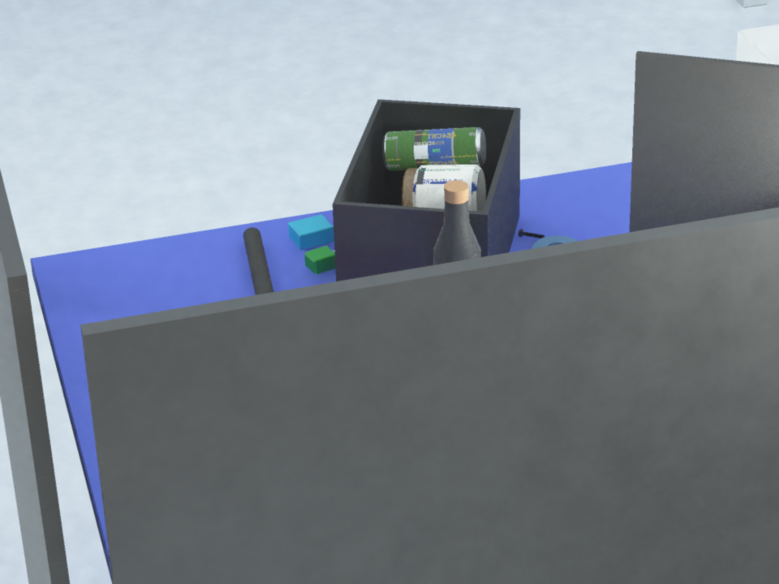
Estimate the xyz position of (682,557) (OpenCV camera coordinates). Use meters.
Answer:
(0.328, 0.298, 2.362)

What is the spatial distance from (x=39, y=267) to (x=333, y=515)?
33.97 inches

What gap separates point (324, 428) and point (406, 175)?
73.6 cm

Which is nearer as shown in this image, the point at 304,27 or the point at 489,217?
the point at 489,217

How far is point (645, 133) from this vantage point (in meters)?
2.506

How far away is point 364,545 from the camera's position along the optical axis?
7.313 feet

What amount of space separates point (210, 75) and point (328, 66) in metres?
0.289

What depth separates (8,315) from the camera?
2.197 m

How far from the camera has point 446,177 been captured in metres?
2.787

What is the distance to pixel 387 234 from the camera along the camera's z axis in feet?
8.824

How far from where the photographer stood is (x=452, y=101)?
4.988 m

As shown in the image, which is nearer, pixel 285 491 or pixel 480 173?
pixel 285 491

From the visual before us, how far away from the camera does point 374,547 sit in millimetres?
2234

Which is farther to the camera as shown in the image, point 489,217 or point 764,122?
point 489,217

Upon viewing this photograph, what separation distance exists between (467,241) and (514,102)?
2.407 meters

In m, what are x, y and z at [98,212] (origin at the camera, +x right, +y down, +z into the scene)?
(-0.633, -0.174, 4.583)

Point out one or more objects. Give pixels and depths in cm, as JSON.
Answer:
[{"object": "can", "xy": [433, 148], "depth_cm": 282.2}, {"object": "block", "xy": [311, 232], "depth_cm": 291.2}]

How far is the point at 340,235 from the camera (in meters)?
2.704
